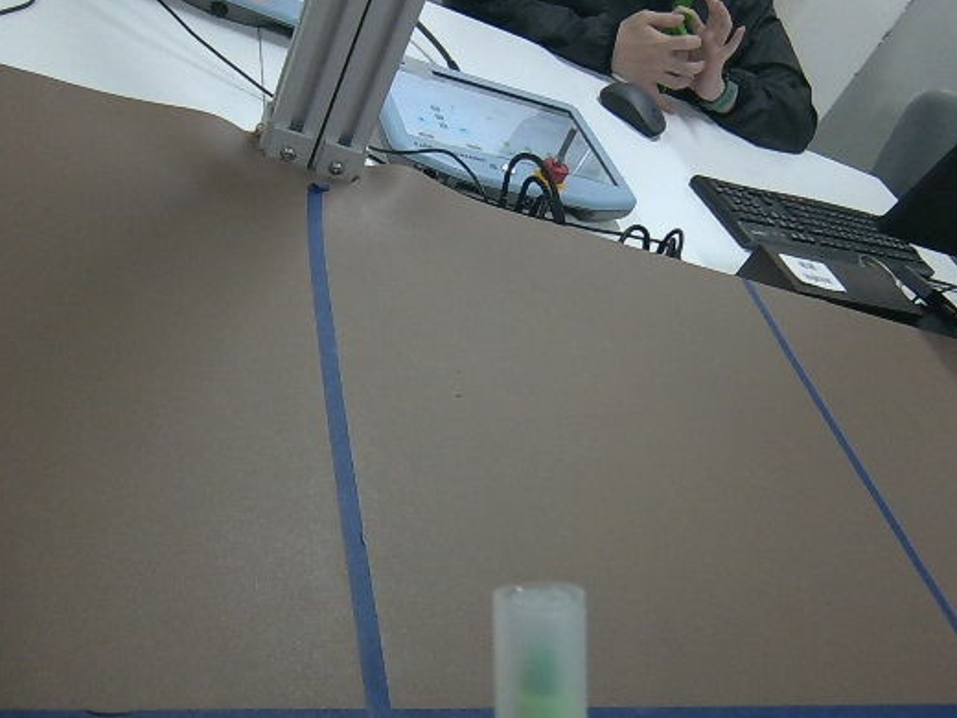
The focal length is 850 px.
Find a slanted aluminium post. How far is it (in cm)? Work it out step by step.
Pixel: (363, 2)
Opposite edges: (295, 36), (393, 73)
Span in pixels = √((393 - 295)² + (73 - 36)²) = 105 px
Physical span ≈ 6.2 cm
Depth = focal length × physical span / span in pixels = 850 × 6.2 / 105 = 50.2 cm
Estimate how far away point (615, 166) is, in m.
1.096
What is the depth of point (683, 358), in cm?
61.5
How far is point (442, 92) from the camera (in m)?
0.942
